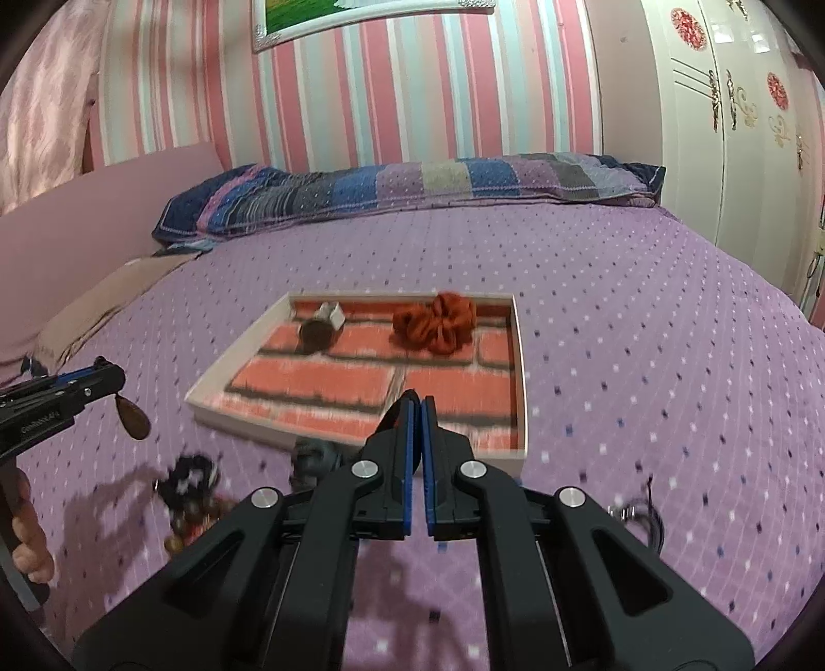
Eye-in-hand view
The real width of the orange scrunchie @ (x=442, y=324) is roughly 3.3 inches.
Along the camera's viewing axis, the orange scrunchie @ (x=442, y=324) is 13.9 inches out.
